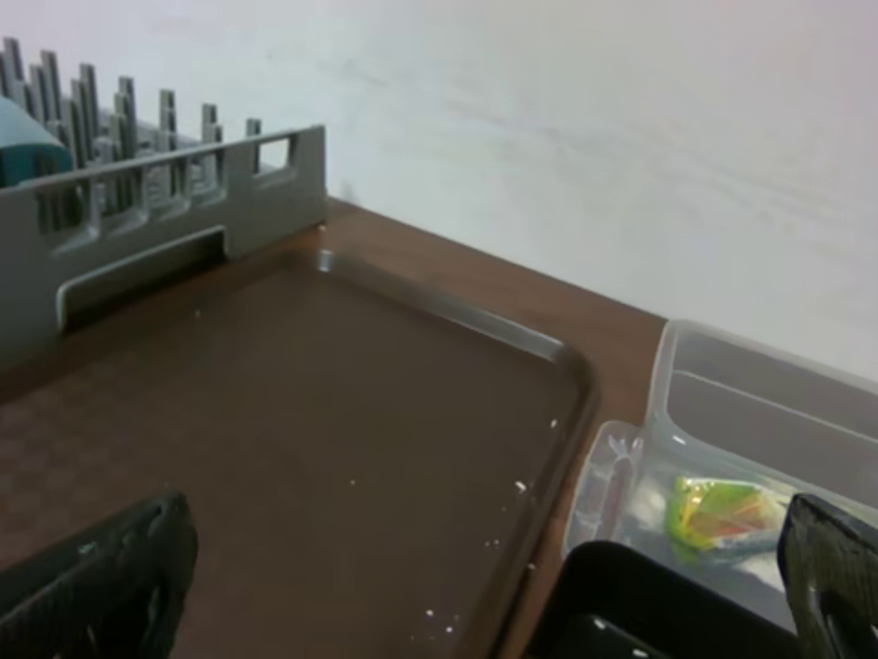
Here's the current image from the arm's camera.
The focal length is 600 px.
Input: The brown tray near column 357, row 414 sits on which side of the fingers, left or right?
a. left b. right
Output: a.
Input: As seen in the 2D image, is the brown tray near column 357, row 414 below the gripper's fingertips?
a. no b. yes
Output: a.
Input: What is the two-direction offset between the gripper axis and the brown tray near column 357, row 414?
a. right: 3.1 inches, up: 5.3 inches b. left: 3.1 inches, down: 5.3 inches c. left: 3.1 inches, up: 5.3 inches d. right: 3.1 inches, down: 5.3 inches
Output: b.
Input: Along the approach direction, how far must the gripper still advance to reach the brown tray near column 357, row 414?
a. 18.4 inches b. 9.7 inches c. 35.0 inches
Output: b.
